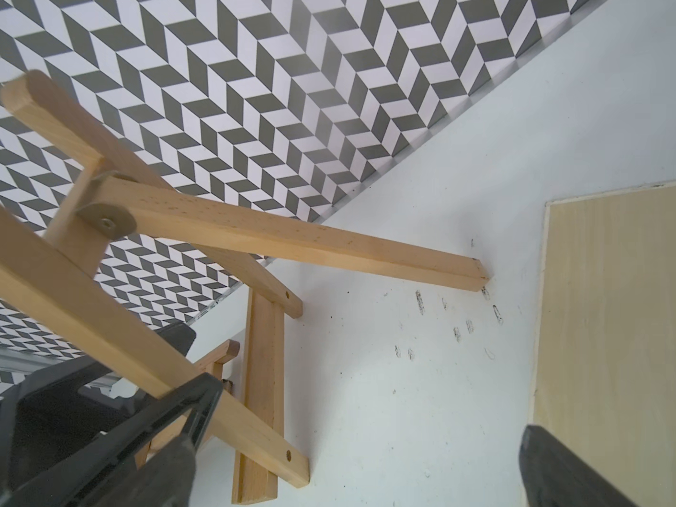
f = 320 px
[request] So how far away from us is the easel at (x=252, y=230) in this picture?
A) 165 millimeters B) 96 millimeters
[reply] A) 165 millimeters
[request] Now find how far the easel at (x=252, y=230) is from the surface at (x=449, y=173).
A) 437 millimeters B) 214 millimeters C) 891 millimeters
[reply] B) 214 millimeters
[request] Is the surface at (x=449, y=173) less than 520 millimeters from the camera?
A) No B) Yes
[reply] B) Yes
[request] Would you say the surface at (x=264, y=444) is behind the surface at (x=671, y=356), depth-wise, from the camera's view?
A) No B) Yes
[reply] B) Yes
[request] please estimate depth for the surface at (x=625, y=282)
A) 182 millimeters B) 396 millimeters
[reply] A) 182 millimeters
[request] Measure how far the surface at (x=671, y=356) and the surface at (x=625, y=282) are from each other.
A) 40 millimeters B) 86 millimeters
[reply] A) 40 millimeters
[request] From the camera's viewpoint, is the surface at (x=168, y=209) closer in than the surface at (x=439, y=399)?
A) No B) Yes
[reply] B) Yes
[request] How far is the surface at (x=264, y=444) away from the surface at (x=439, y=399)?
A) 49 millimeters B) 79 millimeters C) 126 millimeters D) 30 millimeters
[reply] C) 126 millimeters
